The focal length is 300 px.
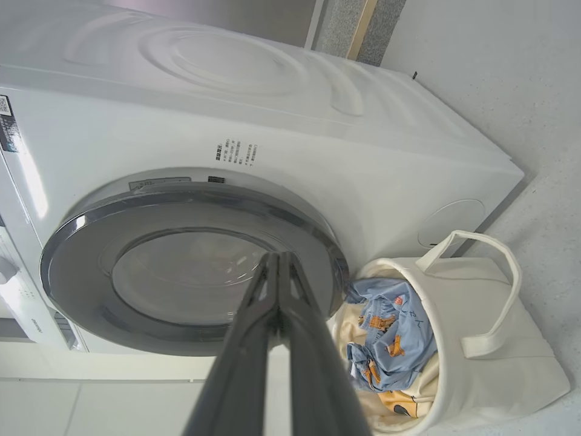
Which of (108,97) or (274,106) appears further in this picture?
(274,106)

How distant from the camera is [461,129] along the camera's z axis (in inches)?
20.65

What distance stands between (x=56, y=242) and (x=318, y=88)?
0.449 meters

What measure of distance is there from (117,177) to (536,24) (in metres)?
0.683

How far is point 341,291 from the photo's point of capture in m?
0.506

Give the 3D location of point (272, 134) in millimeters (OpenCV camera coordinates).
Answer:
(-21, -99, 352)

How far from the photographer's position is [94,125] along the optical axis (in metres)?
0.316

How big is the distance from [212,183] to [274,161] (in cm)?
8.2

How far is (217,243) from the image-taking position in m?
0.481

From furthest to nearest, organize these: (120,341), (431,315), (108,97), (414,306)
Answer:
(120,341) > (414,306) > (431,315) > (108,97)

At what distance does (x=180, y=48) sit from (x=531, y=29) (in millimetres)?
584

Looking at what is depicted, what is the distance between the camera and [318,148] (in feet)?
1.222

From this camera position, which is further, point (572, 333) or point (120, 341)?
point (120, 341)

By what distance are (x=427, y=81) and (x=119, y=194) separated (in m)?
0.717

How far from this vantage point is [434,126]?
493mm

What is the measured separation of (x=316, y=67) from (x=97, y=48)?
38.6cm

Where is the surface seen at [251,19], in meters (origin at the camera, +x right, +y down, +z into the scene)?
(-0.142, -0.726, 1.067)

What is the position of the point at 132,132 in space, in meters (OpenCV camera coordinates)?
(-0.179, -0.096, 0.329)

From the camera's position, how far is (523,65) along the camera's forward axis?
0.497m

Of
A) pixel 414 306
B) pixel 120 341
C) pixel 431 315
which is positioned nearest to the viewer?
pixel 431 315

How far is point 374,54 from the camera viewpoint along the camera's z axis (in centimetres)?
89.0

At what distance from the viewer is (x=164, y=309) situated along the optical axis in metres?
0.587
